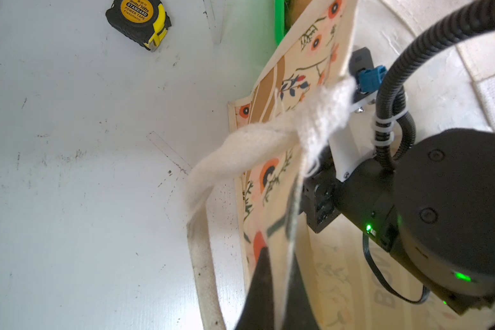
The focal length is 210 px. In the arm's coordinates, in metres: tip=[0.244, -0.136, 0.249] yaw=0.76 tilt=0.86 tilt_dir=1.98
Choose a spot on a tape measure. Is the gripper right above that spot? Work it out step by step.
Tape measure: at (136, 14)
Going straight down, the gripper lands at: (214, 230)
Error right in the image ≈ -0.135 m
Error up in the image ≈ 0.276 m
Image right, in the arm's axes = (cos(yaw), sin(yaw)) = (cos(0.76), sin(0.76)) = (0.725, 0.689)
Image up, in the arm's axes = (-sin(yaw), cos(yaw)) = (-0.689, 0.725)
Move = error right · image right + error up · image up = -0.135 · (0.725, 0.689) + 0.276 · (-0.689, 0.725) = (-0.288, 0.107) m
New position = tip + move = (0.244, -0.136) + (-0.288, 0.107) = (-0.044, -0.029) m
Distance to move = √((-0.288)² + 0.107²) = 0.307 m
Lined up (within 0.02 m)? 0.307 ≥ 0.02, so no
